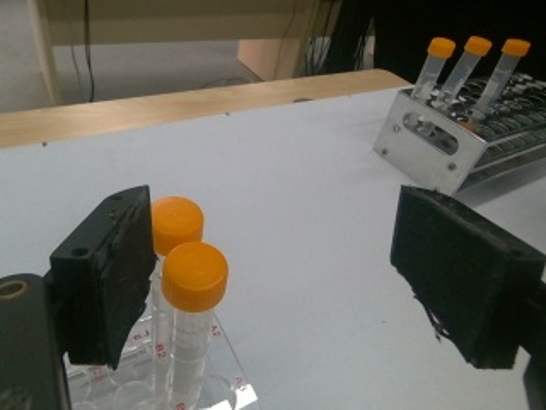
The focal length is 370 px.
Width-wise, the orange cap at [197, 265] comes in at 1.9 cm.
